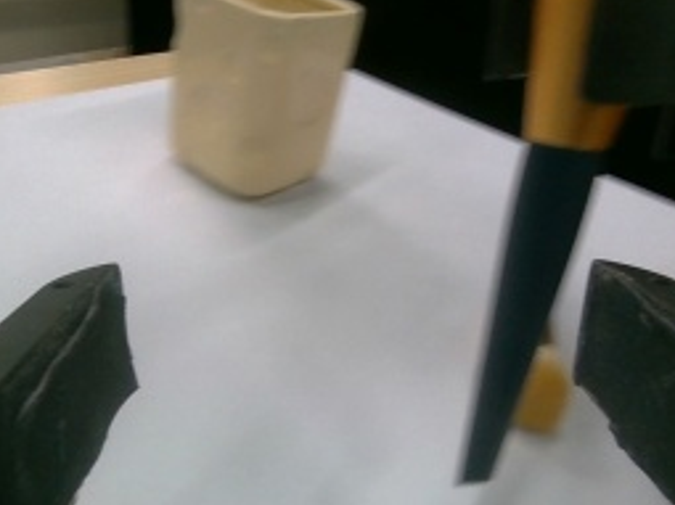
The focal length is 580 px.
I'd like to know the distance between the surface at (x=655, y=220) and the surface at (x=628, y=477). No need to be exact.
around 27 cm
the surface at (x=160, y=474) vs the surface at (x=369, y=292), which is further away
the surface at (x=369, y=292)
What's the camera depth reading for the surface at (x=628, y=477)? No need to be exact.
around 23 cm
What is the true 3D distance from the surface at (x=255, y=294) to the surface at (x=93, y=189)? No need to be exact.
around 12 cm
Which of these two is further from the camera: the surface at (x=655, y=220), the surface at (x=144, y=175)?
the surface at (x=655, y=220)
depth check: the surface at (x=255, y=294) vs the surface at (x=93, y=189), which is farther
the surface at (x=93, y=189)
